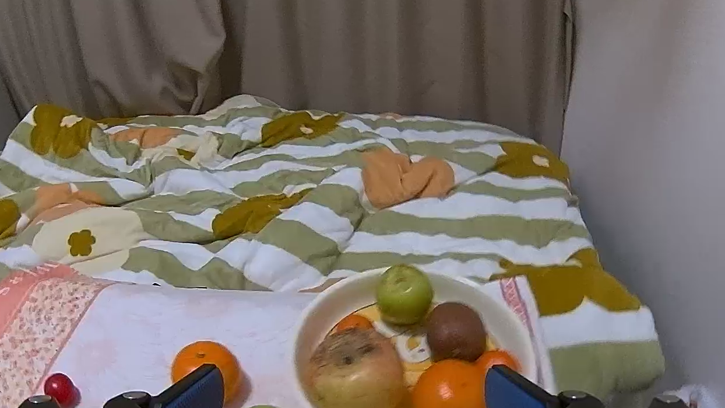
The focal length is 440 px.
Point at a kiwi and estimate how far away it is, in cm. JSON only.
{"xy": [456, 332], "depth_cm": 33.9}
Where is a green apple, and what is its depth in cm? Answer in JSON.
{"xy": [403, 292], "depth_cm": 37.1}
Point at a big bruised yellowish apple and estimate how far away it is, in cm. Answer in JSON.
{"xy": [353, 377], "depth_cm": 28.2}
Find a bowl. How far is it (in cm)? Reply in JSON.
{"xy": [461, 289], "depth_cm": 39.8}
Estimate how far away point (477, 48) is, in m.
1.252
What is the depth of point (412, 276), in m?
0.374
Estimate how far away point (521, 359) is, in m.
0.332
